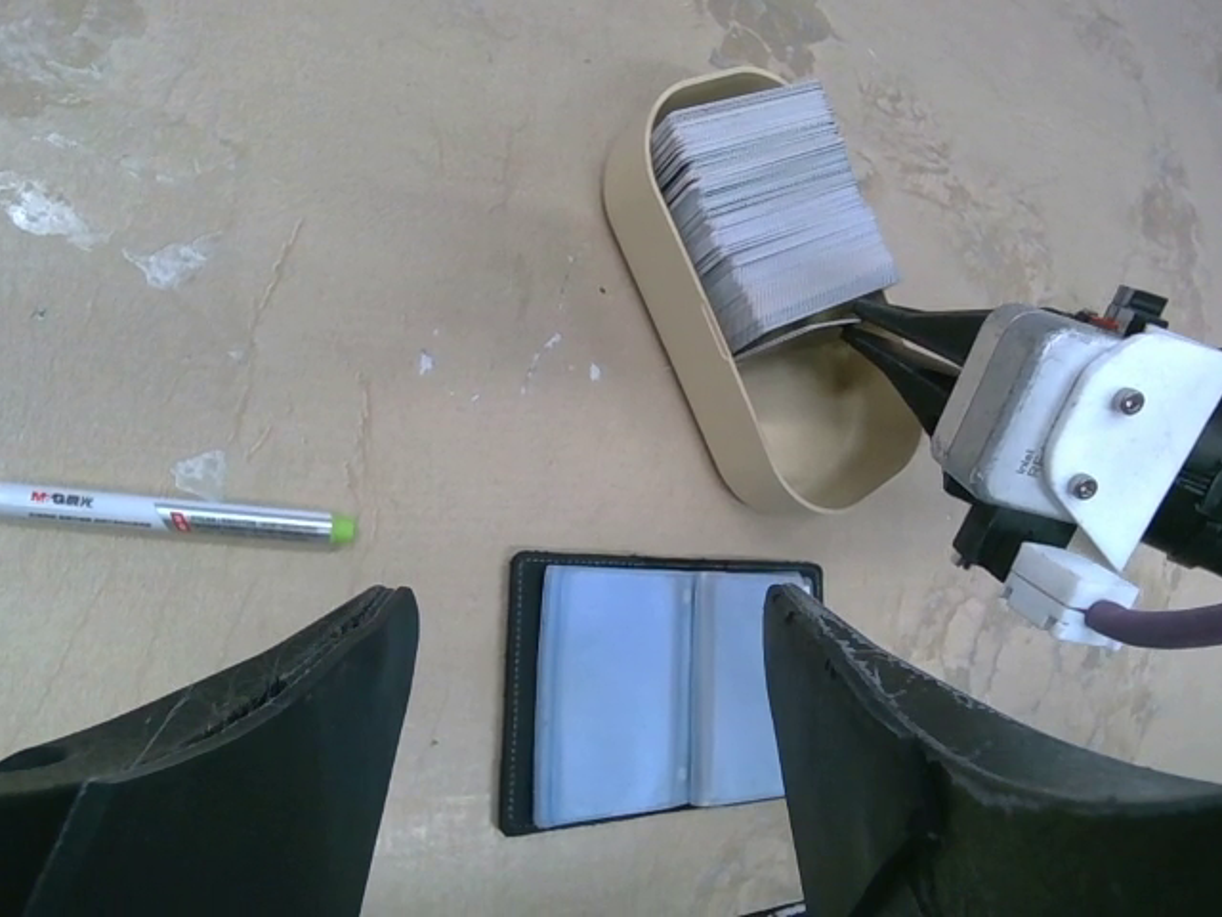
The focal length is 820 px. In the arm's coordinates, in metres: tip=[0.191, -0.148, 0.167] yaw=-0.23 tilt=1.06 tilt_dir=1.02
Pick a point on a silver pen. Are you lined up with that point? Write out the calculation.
Silver pen: at (96, 507)
Going straight down, the gripper lands at: (378, 594)
Offset right in the picture ≈ -0.085 m
Offset up in the picture ≈ 0.026 m
Picture right, in the arm's axes = (cos(yaw), sin(yaw)) = (cos(-0.23), sin(-0.23)) = (0.974, -0.228)
Picture up, in the arm's axes = (-sin(yaw), cos(yaw)) = (0.228, 0.974)
Move = offset right × picture right + offset up × picture up = -0.085 × (0.974, -0.228) + 0.026 × (0.228, 0.974) = (-0.077, 0.045) m
New position = tip + move = (0.191, -0.148) + (-0.077, 0.045) = (0.114, -0.103) m
Length of the move = √((-0.077)² + 0.045²) = 0.089 m
Lined up (within 0.02 m)? 0.089 ≥ 0.02, so no
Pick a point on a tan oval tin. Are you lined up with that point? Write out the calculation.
Tan oval tin: at (707, 402)
Going straight down, the gripper lands at: (378, 594)
Offset right in the picture ≈ 0.126 m
Offset up in the picture ≈ 0.080 m
Picture right, in the arm's axes = (cos(yaw), sin(yaw)) = (cos(-0.23), sin(-0.23)) = (0.974, -0.228)
Picture up, in the arm's axes = (-sin(yaw), cos(yaw)) = (0.228, 0.974)
Move = offset right × picture right + offset up × picture up = 0.126 × (0.974, -0.228) + 0.080 × (0.228, 0.974) = (0.141, 0.049) m
New position = tip + move = (0.191, -0.148) + (0.141, 0.049) = (0.332, -0.099) m
Length of the move = √(0.141² + 0.049²) = 0.149 m
Lined up (within 0.02 m)? 0.149 ≥ 0.02, so no
